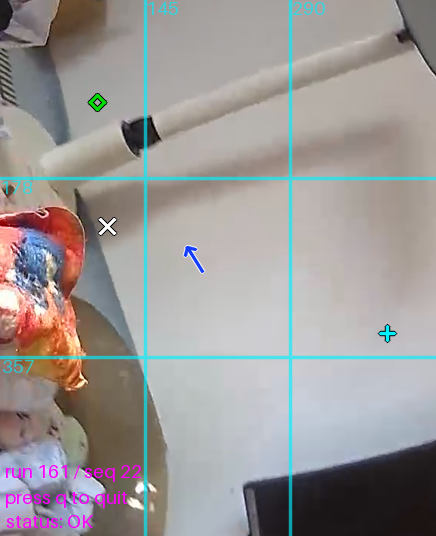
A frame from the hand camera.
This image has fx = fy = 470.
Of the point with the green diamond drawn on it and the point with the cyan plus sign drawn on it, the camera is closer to the point with the cyan plus sign drawn on it.
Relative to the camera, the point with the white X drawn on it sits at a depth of 21.6 inches.
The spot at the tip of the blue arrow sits 20.6 inches from the camera.
